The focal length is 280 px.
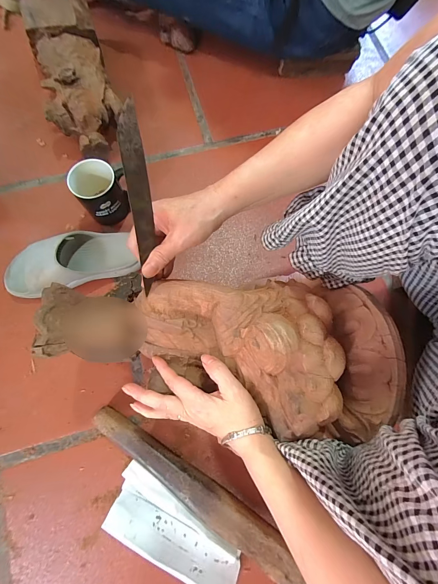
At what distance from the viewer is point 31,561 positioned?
41.8 cm

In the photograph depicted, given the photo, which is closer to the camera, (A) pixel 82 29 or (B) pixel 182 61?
(A) pixel 82 29

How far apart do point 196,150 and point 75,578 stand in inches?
31.10

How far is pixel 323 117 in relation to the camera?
11.28 inches

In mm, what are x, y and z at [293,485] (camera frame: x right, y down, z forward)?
(70, 183, 260)

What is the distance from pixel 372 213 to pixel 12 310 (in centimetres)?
58.6

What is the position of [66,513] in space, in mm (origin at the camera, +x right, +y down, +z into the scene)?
(-242, 351, 437)

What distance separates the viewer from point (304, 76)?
0.677m

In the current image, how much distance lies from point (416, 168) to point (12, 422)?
2.053 ft

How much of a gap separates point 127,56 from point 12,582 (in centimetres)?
102.6

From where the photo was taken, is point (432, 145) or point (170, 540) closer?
point (432, 145)

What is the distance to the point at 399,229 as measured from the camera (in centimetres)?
20.4

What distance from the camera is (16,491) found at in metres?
0.441

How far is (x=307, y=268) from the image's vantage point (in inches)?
14.03

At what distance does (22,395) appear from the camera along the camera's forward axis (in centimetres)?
47.5

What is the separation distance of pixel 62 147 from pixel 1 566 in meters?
0.746

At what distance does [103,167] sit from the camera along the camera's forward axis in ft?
1.641

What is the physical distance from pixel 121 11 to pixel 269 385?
94.5 cm

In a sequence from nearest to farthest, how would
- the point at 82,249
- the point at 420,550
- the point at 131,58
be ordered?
the point at 420,550 < the point at 82,249 < the point at 131,58

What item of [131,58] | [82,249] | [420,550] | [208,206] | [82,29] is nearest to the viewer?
[420,550]

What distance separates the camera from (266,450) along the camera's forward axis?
0.941ft

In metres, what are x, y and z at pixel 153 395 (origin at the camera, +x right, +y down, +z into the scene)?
(-0.078, 0.123, 0.328)

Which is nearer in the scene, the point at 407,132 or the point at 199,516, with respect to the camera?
the point at 407,132
